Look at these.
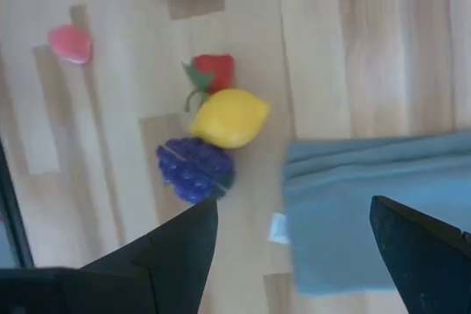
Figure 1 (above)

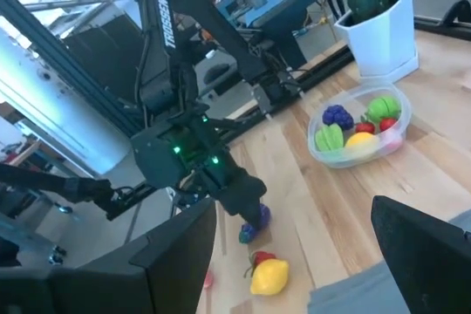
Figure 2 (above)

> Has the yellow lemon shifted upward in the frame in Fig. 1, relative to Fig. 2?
yes
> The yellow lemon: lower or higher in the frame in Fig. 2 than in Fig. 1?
lower
